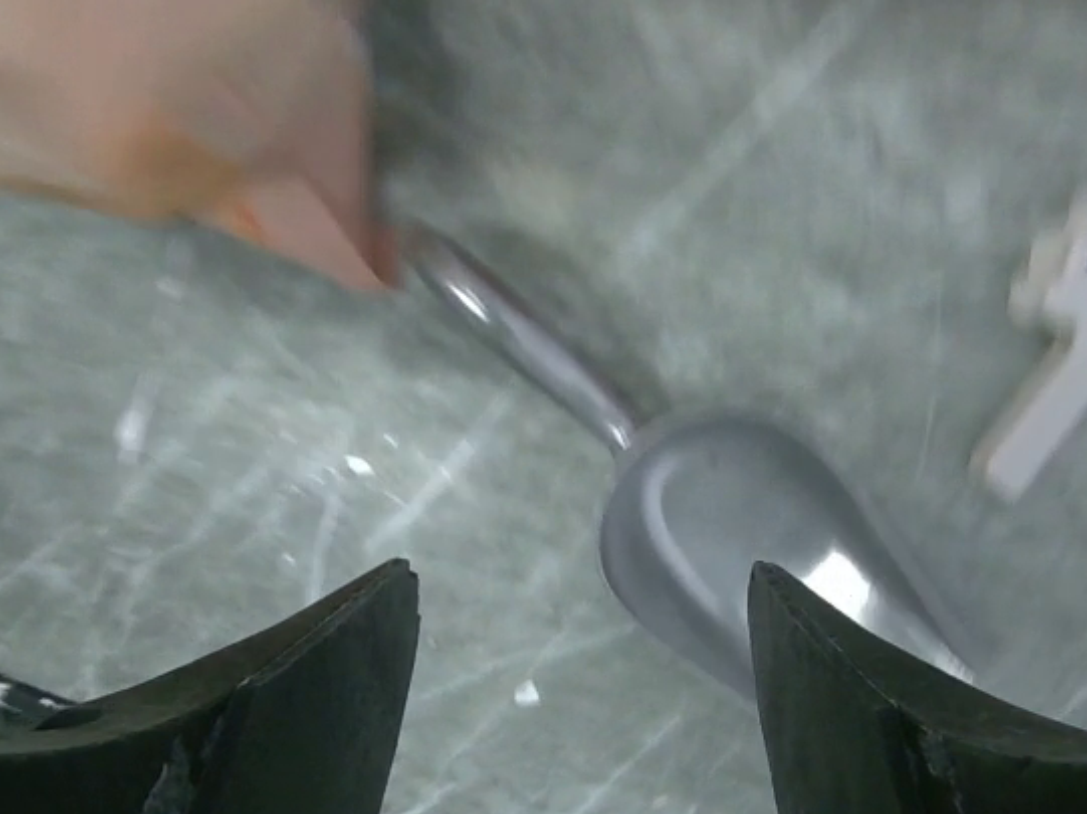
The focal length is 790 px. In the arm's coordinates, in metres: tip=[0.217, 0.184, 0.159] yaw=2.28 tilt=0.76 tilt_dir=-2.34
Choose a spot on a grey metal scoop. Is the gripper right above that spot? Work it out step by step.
Grey metal scoop: pixel (722, 493)
Going straight down, the gripper lands at: (630, 483)
Error right in the image: about 0.032 m
Error up in the image: about -0.004 m
Image right, in the arm's axes = (cos(yaw), sin(yaw)) = (cos(2.28), sin(2.28)) = (-0.651, 0.759)
Image up, in the arm's axes = (-sin(yaw), cos(yaw)) = (-0.759, -0.651)
Move = error right * image right + error up * image up = 0.032 * (-0.651, 0.759) + (-0.004) * (-0.759, -0.651) = (-0.018, 0.027) m
Goal = tip + move = (0.217, 0.184) + (-0.018, 0.027) = (0.199, 0.211) m
Length of the move = sqrt((-0.018)^2 + 0.027^2) = 0.032 m
Lined up (within 0.02 m)? 0.032 >= 0.02, so no
